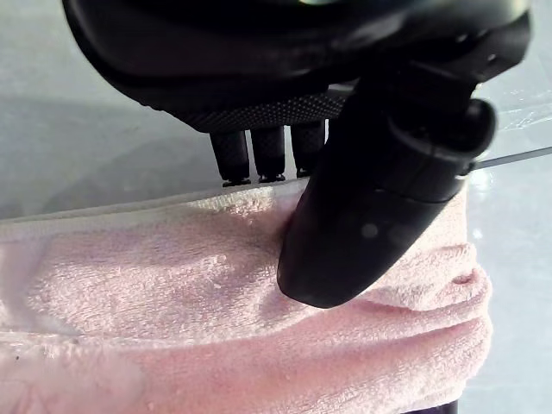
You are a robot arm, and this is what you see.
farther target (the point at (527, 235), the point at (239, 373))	The point at (527, 235)
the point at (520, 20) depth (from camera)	3.8 centimetres
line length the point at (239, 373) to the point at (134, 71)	14.3 centimetres
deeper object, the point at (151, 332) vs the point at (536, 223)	The point at (536, 223)
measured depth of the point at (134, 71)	4.8 centimetres
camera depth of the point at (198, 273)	10.9 centimetres
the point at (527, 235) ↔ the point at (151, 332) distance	32.3 centimetres
